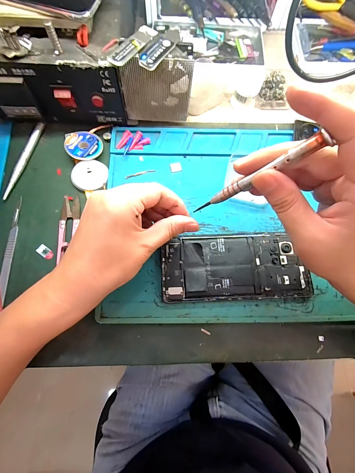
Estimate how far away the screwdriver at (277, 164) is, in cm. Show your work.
Edge pixels: (193, 211), (332, 138)
Real size parallel to the image plane ~ 11.8 cm
Size in pixels = sqrt((332 - 193)**2 + (211 - 138)**2) = 157 px
Focal length ~ 230 px
Depth = focal length * real size / size in pixels = 230 * 11.8 / 157 = 17.3 cm
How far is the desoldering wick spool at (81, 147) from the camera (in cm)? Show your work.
Edge pixels: (63, 145), (103, 145)
Real size parallel to the image plane ~ 5.1 cm
Size in pixels = 103 - 63 = 40 px
Depth = focal length * real size / size in pixels = 230 * 5.1 / 40 = 29.3 cm
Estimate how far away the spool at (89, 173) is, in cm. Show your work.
Edge pixels: (70, 175), (108, 175)
Real size parallel to the image plane ~ 4.7 cm
Size in pixels = 108 - 70 = 38 px
Depth = focal length * real size / size in pixels = 230 * 4.7 / 38 = 28.4 cm
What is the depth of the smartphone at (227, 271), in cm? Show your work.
Edge pixels: (161, 277), (308, 271)
Real size parallel to the image plane ~ 16.5 cm
Size in pixels = sqrt((308 - 161)**2 + (277 - 271)**2) = 147 px
Depth = focal length * real size / size in pixels = 230 * 16.5 / 147 = 25.8 cm
